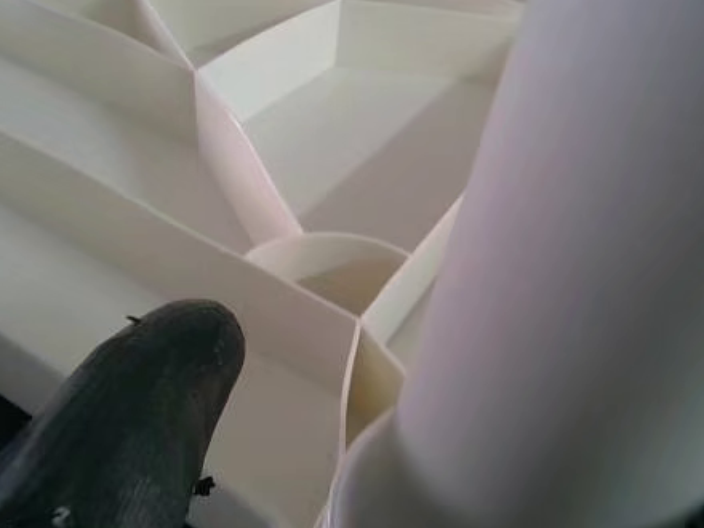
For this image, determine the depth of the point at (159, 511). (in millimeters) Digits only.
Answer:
69
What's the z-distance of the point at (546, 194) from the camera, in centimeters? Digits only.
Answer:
7
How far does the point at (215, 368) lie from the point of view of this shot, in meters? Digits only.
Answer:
0.08
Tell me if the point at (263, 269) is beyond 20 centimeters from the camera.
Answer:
No
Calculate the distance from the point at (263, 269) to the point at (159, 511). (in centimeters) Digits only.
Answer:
7
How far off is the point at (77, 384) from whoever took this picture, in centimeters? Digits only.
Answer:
7
